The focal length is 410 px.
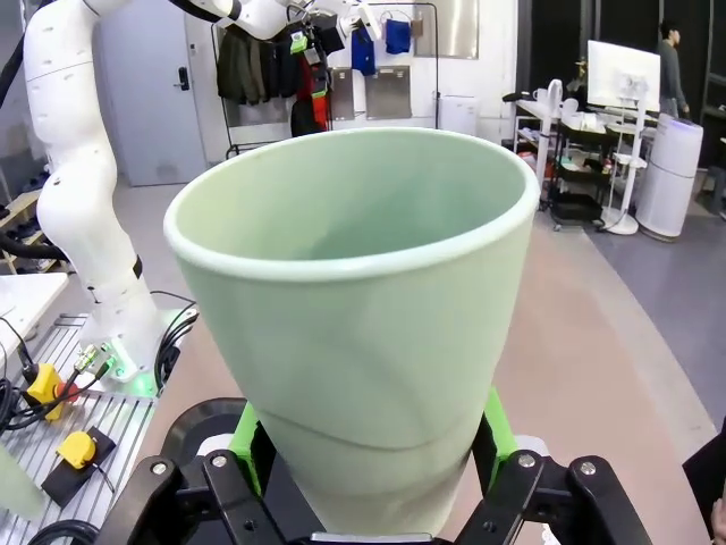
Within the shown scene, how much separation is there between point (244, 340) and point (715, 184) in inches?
170.10

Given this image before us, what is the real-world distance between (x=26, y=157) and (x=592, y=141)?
4.06 meters

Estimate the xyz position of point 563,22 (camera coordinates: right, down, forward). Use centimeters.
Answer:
(186.8, -250.4, 299.1)

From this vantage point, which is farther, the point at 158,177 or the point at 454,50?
the point at 158,177

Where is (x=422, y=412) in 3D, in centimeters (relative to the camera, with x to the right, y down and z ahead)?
(1.1, 2.5, 7.9)

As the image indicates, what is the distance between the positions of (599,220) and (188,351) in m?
2.73

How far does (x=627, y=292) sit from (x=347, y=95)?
2900 mm

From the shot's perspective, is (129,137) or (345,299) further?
(129,137)

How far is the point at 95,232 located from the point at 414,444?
0.58 metres

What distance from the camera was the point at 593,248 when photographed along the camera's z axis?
7.480ft

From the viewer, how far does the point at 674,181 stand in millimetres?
2085

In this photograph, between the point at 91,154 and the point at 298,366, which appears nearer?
the point at 298,366

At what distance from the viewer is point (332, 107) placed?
359.6 cm

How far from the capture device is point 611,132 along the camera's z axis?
217.0 centimetres

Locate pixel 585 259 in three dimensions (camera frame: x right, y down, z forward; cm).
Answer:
(130.1, -16.2, 218.7)

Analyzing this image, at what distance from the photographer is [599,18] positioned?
2901 millimetres

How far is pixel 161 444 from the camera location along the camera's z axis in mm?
386

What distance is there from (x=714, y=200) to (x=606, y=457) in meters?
3.85

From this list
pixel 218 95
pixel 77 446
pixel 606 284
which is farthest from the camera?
pixel 218 95

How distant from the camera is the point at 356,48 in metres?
3.15

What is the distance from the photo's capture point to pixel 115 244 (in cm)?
54.8

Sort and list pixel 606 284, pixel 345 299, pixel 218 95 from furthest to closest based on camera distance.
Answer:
pixel 218 95, pixel 606 284, pixel 345 299

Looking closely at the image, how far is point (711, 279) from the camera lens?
1940 millimetres
